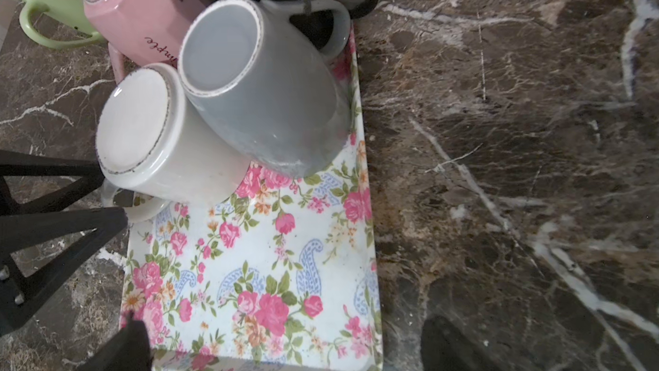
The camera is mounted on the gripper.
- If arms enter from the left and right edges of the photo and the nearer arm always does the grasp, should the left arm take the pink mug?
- Yes.
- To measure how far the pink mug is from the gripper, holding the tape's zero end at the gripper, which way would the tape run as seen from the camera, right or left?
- Left.
